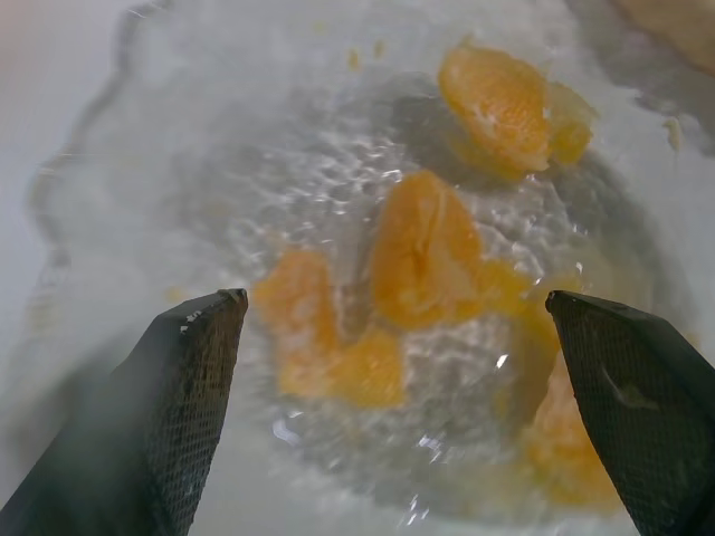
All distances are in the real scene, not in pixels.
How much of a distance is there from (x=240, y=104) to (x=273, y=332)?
0.081m

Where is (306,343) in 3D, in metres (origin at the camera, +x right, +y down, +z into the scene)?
(-0.016, 0.024, 0.140)

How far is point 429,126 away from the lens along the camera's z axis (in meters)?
0.148

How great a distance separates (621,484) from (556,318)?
3.6cm

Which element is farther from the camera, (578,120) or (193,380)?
(578,120)

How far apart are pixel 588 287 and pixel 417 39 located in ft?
0.341

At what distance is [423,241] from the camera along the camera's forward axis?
0.123m

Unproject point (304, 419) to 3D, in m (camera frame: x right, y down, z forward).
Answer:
(-0.017, 0.048, 0.140)

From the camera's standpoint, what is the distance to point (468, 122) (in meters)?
0.131

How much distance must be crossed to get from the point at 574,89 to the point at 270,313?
126mm

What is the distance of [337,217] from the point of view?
0.477 ft

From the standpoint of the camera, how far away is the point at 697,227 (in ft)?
0.443

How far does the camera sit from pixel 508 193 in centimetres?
14.2

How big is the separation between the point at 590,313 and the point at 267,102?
0.408ft

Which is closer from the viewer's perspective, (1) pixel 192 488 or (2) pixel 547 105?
(1) pixel 192 488

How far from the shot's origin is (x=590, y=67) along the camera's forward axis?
14.3cm

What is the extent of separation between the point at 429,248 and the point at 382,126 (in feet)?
0.169

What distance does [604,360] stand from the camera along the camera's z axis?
0.262 ft

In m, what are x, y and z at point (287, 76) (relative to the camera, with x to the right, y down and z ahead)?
(-0.025, -0.069, 0.157)

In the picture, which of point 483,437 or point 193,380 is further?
point 483,437

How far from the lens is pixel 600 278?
0.138 m
